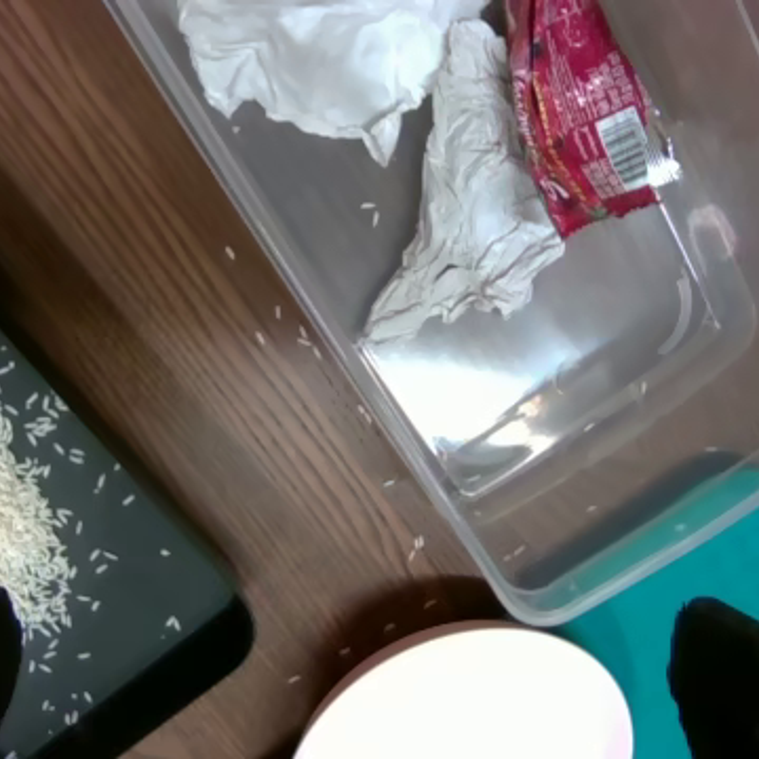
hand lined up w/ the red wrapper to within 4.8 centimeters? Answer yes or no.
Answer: No.
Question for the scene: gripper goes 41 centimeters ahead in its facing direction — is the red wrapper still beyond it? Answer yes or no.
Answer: No.
